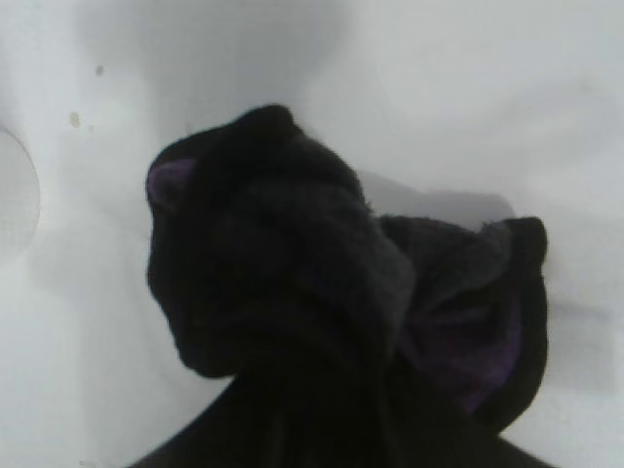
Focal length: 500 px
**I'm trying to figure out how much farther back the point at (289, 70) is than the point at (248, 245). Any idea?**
73 millimeters

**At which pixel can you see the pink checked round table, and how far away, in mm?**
I don't see the pink checked round table anywhere in the frame.

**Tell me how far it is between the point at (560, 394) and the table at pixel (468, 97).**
84 millimeters

